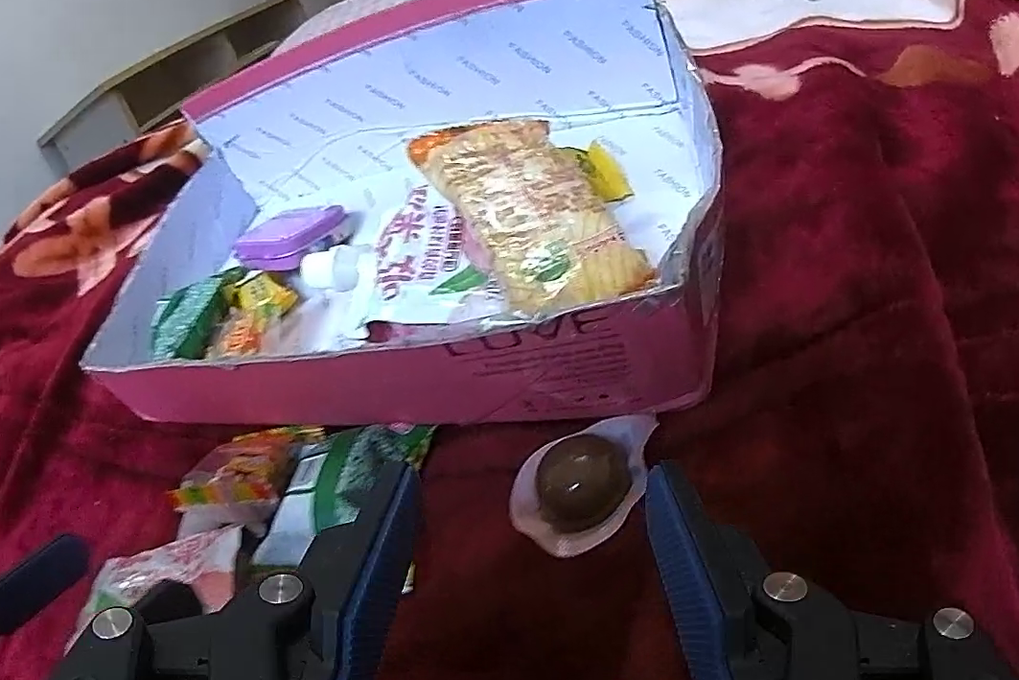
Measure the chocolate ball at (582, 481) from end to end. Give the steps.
True size: about 2.5 cm
Opposite edges: (573, 436), (592, 525)
Size in pixels = sqrt((592 - 573)^2 + (525 - 436)^2) = 91 px
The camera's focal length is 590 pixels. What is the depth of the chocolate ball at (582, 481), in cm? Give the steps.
Depth = focal length * true size / size in pixels = 590 * 2.5 / 91 = 16.2 cm
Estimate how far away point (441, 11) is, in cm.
23.9
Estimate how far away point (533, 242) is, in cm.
16.6
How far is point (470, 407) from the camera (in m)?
0.178
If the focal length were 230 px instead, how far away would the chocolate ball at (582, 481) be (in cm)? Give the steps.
Depth = focal length * true size / size in pixels = 230 * 2.5 / 91 = 6.3 cm
